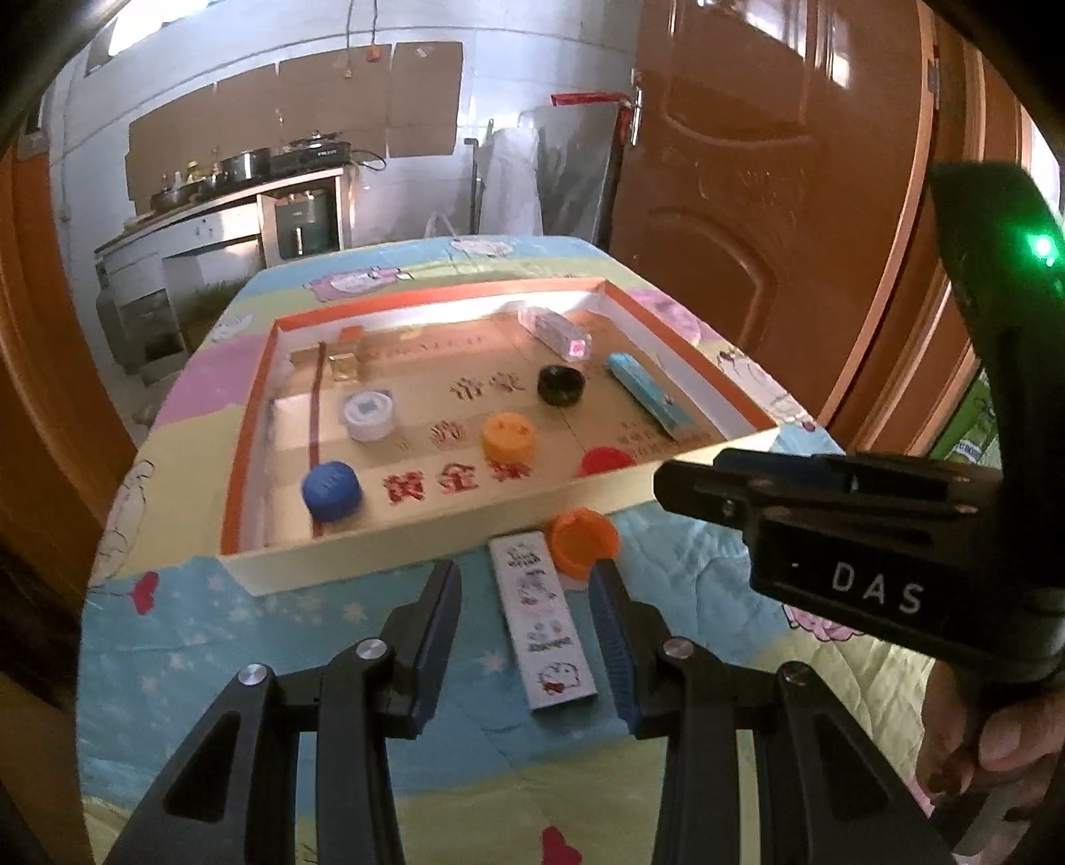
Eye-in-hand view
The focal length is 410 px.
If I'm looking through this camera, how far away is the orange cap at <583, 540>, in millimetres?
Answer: Approximately 179 mm.
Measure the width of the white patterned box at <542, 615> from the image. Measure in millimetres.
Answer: 25 mm, roughly.
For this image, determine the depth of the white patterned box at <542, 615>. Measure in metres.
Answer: I'd say 0.152 m.
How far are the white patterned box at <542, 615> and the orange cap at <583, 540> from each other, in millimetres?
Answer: Just about 42 mm.
